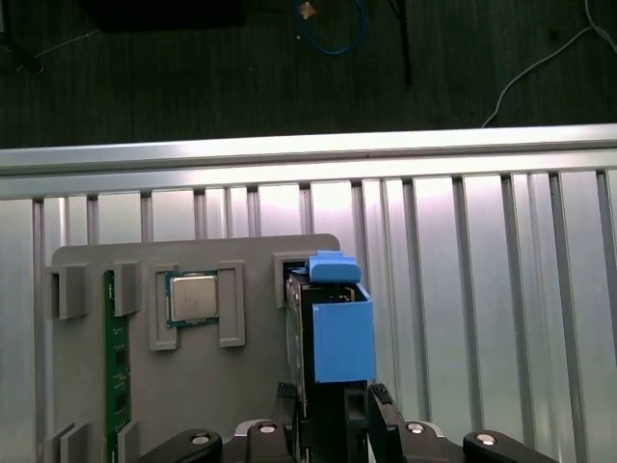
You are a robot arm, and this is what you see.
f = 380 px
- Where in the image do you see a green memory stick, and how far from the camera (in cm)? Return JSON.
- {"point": [117, 377], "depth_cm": 24.8}
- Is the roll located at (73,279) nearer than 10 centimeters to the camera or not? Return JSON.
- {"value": null}
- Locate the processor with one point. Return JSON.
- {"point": [194, 296]}
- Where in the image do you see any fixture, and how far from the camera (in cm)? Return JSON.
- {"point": [252, 387], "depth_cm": 26.8}
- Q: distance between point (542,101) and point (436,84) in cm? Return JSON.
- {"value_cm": 34.2}
